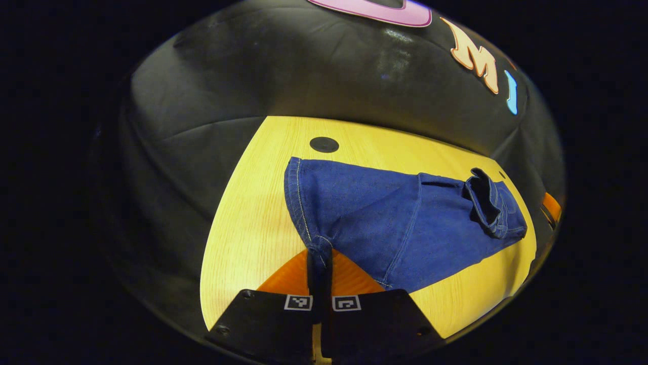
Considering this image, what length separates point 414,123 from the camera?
0.374 m

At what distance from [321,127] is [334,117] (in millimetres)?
59

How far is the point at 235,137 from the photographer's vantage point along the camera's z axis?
1.221 feet

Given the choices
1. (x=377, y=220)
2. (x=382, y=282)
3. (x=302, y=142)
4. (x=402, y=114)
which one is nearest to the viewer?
(x=382, y=282)

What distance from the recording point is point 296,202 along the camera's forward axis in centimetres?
18.0

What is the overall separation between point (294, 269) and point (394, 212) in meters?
0.134

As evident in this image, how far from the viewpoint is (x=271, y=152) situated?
0.260 metres

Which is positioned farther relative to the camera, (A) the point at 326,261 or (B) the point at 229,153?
(B) the point at 229,153

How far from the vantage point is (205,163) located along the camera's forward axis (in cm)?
39.6

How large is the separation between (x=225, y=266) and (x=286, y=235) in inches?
3.01

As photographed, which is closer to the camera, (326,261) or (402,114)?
(326,261)

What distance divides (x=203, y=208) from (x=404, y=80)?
72.3cm

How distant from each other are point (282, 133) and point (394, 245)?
0.981ft

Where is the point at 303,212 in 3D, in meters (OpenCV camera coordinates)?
(-0.023, 0.033, 0.172)

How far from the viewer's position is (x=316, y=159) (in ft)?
0.785

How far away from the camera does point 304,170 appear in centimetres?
21.9

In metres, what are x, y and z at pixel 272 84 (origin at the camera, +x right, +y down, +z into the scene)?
(-0.114, -0.251, 0.277)

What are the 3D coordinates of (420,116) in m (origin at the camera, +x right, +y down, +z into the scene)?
(0.265, -0.214, 0.350)

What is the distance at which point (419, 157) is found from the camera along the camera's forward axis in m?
0.321

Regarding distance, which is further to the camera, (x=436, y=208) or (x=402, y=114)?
(x=402, y=114)

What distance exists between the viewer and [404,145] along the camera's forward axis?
349 mm

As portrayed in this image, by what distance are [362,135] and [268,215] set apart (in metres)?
0.286

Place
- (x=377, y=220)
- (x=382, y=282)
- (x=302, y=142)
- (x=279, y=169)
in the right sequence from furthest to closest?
(x=302, y=142) → (x=279, y=169) → (x=377, y=220) → (x=382, y=282)
